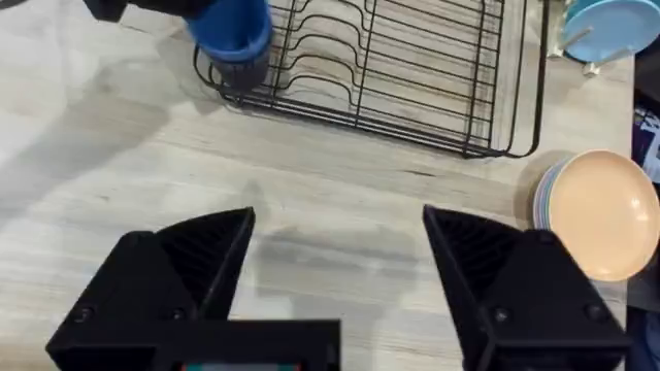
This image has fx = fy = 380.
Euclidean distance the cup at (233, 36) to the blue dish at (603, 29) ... 50.7 centimetres
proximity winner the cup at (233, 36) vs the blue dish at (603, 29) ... the cup
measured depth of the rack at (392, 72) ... 52.7 centimetres
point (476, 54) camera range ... 55.7 centimetres
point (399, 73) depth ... 52.9 centimetres
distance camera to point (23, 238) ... 41.4 centimetres
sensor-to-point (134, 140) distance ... 45.0 centimetres
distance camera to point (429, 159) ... 52.1 centimetres
